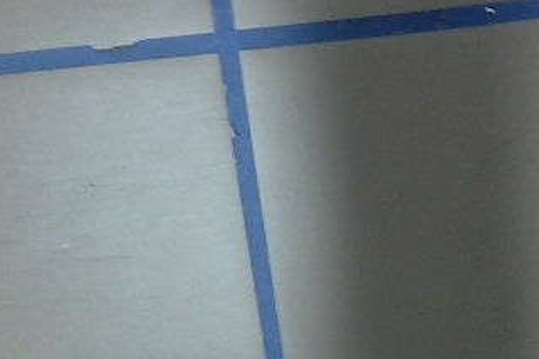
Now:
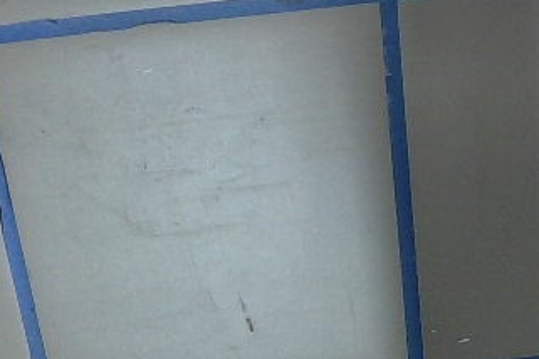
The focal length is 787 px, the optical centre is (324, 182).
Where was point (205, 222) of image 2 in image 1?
[37, 296]
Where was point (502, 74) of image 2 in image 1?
[367, 136]
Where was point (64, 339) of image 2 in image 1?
out of view
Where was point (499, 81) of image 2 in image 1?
[363, 144]
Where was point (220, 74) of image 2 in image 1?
[39, 135]
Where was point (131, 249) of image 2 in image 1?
out of view
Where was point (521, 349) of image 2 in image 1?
out of view
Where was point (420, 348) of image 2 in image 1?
out of view
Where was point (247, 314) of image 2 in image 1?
out of view
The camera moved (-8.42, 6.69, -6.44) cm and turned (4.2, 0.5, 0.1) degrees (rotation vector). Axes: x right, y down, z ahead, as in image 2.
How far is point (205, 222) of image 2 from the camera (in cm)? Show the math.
In image 1: (37, 296)
Lens distortion: small
Without the rotation = (37, 296) rotated by (-4.2, -0.5, -0.1) degrees = (25, 357)
Parallax in x = 25 - 205 = -180 px
Pixels from centre = 25 - 324 = -299 px
Depth = (focal length * move right - pixels from centre * move ahead) / parallax = (787 * (-8.42) - (-299) * (-6.44)) / (-180) = (-6626.54 - 1925.56) / (-180) = -8552.1 / (-180) = 47.5 cm
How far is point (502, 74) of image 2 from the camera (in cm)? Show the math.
In image 1: (367, 136)
Lens distortion: small
Without the rotation = (367, 136) rotated by (-4.2, -0.5, -0.1) degrees = (360, 194)
Parallax in x = 360 - 502 = -142 px
Pixels from centre = 360 - 324 = 36 px
Depth = (focal length * move right - pixels from centre * move ahead) / parallax = (787 * (-8.42) - 36 * (-6.44)) / (-142) = (-6626.54 - (-231.84)) / (-142) = -6394.7 / (-142) = 45.0 cm
